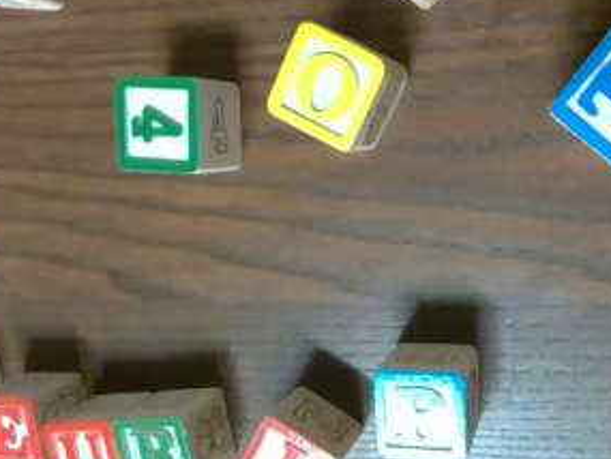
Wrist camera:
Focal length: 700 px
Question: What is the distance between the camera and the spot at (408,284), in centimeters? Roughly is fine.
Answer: around 24 centimeters

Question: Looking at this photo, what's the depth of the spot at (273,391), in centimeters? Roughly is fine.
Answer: around 27 centimeters

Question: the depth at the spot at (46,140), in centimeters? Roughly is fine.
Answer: around 29 centimeters

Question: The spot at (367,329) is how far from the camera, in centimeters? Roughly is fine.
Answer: around 25 centimeters

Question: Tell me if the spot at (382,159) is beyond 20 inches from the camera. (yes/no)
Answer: no

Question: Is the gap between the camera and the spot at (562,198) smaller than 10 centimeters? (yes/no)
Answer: no

